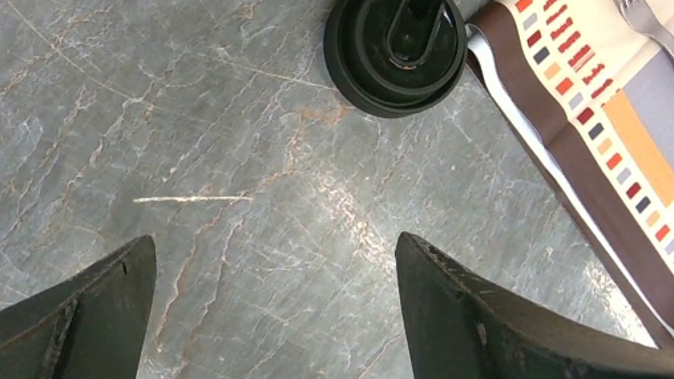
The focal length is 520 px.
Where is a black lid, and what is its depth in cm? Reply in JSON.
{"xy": [395, 44], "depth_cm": 31.8}
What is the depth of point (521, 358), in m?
0.072
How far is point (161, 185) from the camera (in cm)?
30.3
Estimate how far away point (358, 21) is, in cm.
30.3
